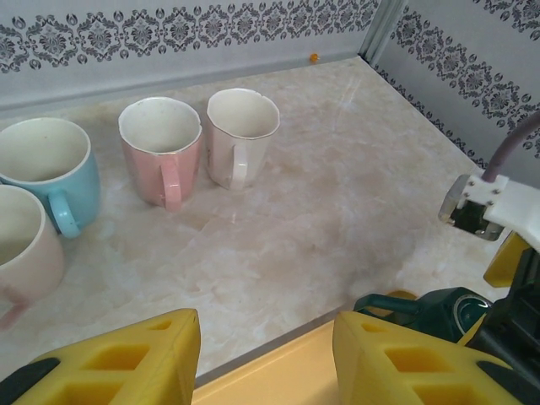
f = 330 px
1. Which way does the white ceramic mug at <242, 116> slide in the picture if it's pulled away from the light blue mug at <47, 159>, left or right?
right
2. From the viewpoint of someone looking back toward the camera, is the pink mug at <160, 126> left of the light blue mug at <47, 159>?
yes
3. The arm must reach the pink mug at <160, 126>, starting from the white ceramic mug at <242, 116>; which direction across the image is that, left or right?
left
